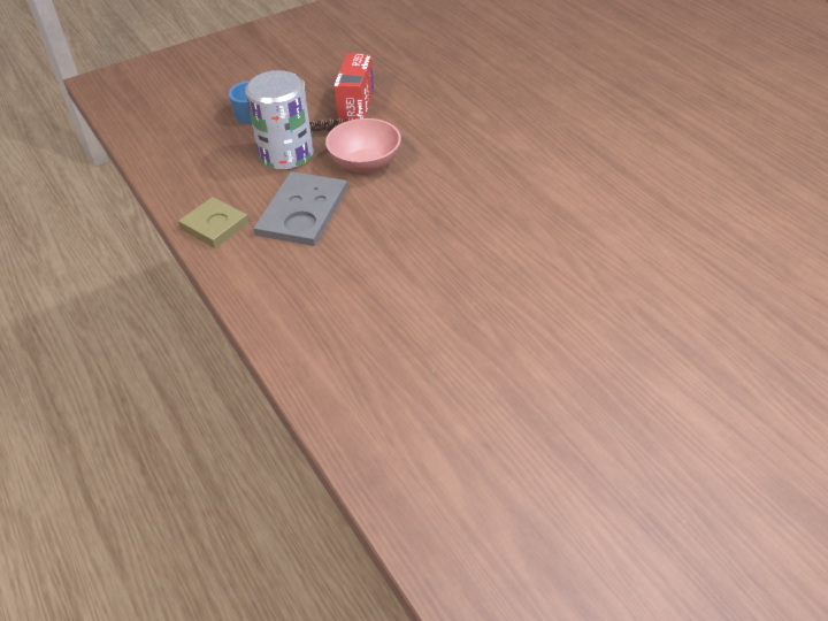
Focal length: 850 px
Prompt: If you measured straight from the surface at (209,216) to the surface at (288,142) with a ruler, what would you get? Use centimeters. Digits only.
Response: 14.4

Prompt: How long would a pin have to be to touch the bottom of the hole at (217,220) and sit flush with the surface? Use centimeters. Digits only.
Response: 0.3

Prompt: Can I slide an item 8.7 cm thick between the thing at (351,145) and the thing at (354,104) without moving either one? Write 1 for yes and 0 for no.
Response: 0

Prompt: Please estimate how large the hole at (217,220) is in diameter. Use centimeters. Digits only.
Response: 2.6

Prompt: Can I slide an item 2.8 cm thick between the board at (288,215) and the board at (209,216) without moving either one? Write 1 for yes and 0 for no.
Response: 0

